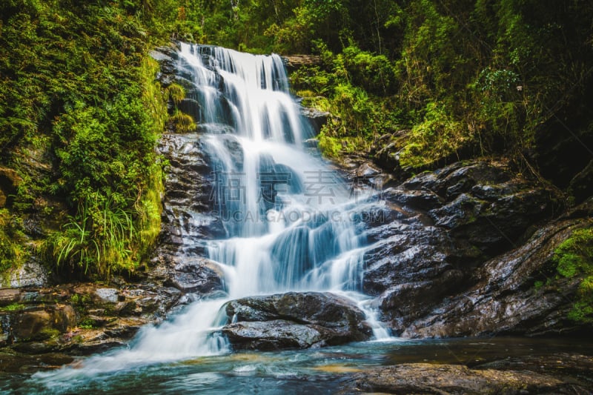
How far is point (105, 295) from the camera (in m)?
5.14
